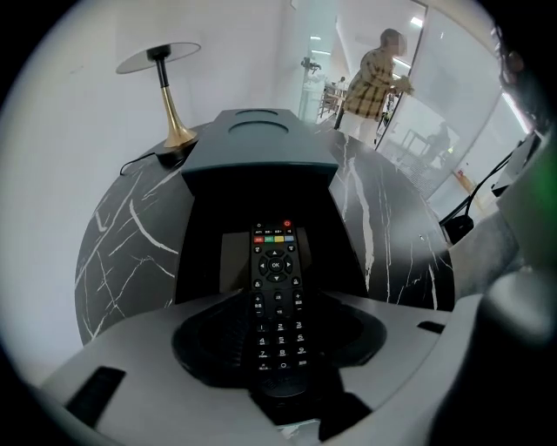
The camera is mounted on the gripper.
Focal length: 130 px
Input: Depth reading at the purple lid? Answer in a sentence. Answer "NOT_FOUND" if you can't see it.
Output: NOT_FOUND
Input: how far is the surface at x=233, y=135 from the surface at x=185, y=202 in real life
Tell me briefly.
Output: roughly 11.2cm
